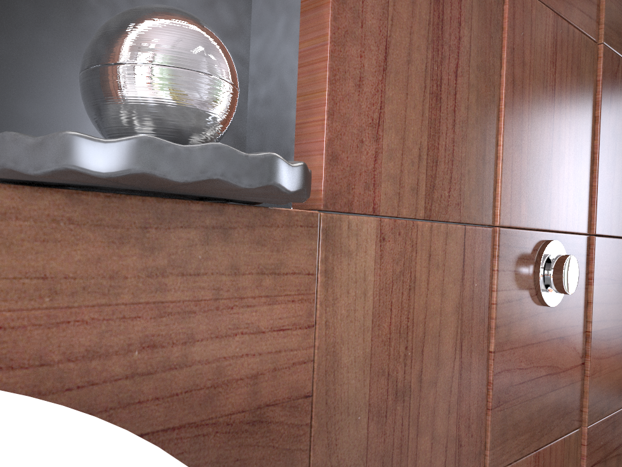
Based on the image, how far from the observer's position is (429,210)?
0.62 metres

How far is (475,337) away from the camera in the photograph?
693 millimetres

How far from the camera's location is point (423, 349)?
0.62 metres

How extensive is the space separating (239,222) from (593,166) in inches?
28.9

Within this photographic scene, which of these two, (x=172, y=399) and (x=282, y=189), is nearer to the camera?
(x=282, y=189)

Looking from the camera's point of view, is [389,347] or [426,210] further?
[426,210]

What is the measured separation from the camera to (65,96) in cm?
46

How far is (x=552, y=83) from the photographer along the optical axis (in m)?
0.82

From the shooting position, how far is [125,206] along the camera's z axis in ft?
1.22

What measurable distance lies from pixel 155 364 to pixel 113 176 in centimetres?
16

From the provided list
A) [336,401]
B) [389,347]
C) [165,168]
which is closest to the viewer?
[165,168]

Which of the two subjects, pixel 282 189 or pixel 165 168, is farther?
pixel 282 189

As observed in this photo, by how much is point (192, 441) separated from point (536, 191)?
0.59 metres

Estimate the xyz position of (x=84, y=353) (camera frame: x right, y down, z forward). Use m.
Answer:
(-0.14, 0.08, 0.36)

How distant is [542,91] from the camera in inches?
31.4

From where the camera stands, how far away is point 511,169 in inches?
29.1

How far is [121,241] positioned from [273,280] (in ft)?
0.45

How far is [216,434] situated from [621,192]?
2.93 feet

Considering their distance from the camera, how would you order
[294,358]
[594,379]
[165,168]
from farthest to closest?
[594,379], [294,358], [165,168]

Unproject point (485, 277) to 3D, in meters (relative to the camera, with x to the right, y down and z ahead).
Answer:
(0.22, 0.06, 0.71)

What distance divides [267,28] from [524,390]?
585 millimetres

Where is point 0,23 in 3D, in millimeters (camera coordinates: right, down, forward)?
(-233, -157, 422)

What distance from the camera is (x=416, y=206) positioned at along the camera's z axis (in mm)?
600
